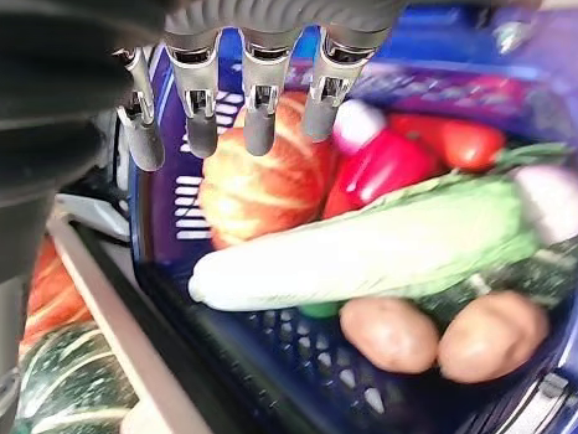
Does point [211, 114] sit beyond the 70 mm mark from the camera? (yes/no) yes
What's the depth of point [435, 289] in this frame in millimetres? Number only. 377
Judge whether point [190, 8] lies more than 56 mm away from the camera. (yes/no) yes
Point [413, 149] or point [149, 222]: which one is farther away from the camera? point [149, 222]
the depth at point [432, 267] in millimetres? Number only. 363
